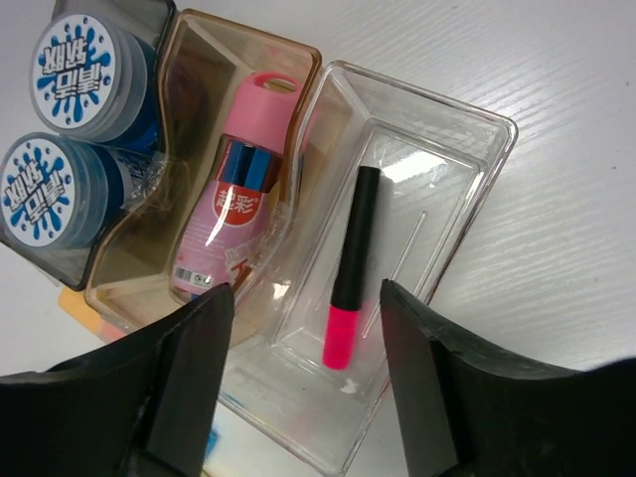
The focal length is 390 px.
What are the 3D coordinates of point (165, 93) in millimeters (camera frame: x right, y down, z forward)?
(-79, -76, 200)

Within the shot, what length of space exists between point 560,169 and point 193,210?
0.189 meters

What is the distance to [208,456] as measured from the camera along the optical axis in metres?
0.257

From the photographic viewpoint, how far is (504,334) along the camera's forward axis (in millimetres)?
198

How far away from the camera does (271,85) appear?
7.76 inches

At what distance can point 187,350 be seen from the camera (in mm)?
100

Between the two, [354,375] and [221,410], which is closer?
[354,375]

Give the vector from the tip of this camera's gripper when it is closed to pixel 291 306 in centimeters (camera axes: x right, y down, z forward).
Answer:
(-1.2, 2.0, 8.7)

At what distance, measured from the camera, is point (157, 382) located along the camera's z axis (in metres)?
0.082

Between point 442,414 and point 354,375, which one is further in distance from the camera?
point 354,375

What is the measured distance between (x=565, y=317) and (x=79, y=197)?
9.84 inches

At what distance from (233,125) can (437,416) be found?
16.8cm

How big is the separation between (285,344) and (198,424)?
0.426 ft

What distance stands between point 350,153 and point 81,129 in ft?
0.462

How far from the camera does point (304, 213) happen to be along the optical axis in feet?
0.751

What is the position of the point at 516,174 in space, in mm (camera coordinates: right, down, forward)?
(99, -34, 196)

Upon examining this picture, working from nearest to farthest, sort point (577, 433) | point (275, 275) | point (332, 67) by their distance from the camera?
point (577, 433) < point (332, 67) < point (275, 275)

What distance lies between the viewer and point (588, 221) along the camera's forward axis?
18.5 cm

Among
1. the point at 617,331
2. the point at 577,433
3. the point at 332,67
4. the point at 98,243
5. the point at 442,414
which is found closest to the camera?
the point at 577,433

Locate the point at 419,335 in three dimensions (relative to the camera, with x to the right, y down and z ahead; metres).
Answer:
(0.024, 0.023, 0.096)

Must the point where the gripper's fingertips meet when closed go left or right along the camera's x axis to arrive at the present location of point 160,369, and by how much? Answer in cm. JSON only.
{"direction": "left", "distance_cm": 2.9}

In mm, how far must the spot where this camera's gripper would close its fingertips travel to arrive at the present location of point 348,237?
67

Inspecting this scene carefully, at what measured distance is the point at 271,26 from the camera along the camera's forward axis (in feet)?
0.792

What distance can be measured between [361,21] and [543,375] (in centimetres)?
21.8

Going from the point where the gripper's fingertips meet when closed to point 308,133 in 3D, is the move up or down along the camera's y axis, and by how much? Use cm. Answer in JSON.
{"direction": "up", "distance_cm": 6.6}

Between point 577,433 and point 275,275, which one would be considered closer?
point 577,433

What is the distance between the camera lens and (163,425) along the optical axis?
0.085m
